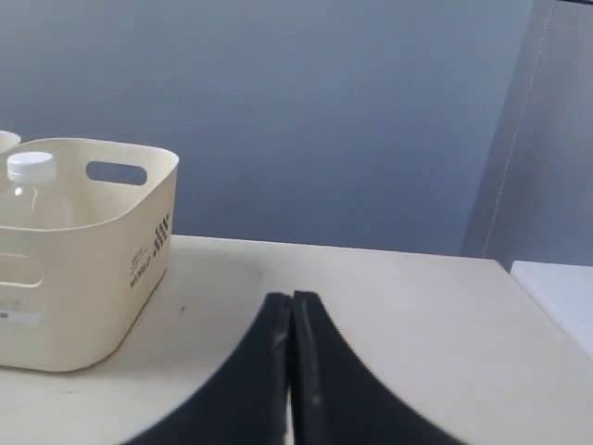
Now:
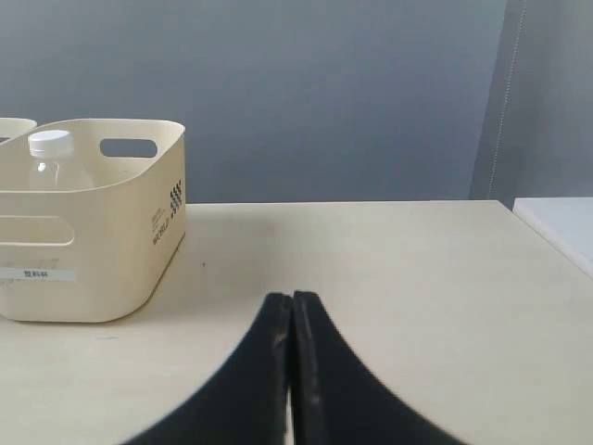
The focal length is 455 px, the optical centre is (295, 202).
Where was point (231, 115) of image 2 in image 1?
[227, 144]
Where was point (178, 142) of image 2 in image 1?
[170, 176]
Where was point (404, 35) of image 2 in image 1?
[411, 82]
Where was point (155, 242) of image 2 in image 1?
[132, 285]
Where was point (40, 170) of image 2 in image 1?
[16, 194]
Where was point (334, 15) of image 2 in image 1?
[342, 55]
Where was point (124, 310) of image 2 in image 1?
[90, 359]
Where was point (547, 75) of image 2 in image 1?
[551, 136]
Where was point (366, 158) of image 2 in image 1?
[362, 200]
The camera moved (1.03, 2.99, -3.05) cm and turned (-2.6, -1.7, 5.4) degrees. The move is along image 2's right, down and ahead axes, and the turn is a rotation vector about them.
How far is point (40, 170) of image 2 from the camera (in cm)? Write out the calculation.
Same point in image 1: (16, 194)
Lens distortion: small
Corrected for the turn = (16, 194) rotated by (2.6, 1.7, -5.4) degrees = (34, 199)
Parallax in y = 199 − 170 = 29 px
Pixels from centre = 199 − 202 = -3 px
Depth = (focal length × move down − pixels from centre × move ahead) / parallax = (455 × 2.99 − (-3) × (-3.05)) / 29 = (1360.45 − 9.15) / 29 = 1351.3 / 29 = 46.6 cm
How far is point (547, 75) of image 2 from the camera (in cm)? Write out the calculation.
Same point in image 1: (551, 136)
Lens distortion: small
Corrected for the turn = (551, 136) rotated by (2.6, 1.7, -5.4) degrees = (563, 88)
Parallax in x = 563 − 547 = 16 px
Pixels from centre = 563 − 295 = 268 px
Depth = (focal length × move right − pixels from centre × move ahead) / parallax = (455 × 1.03 − 268 × (-3.05)) / 16 = (468.65 − (-817.4)) / 16 = 1286.05 / 16 = 80.4 cm
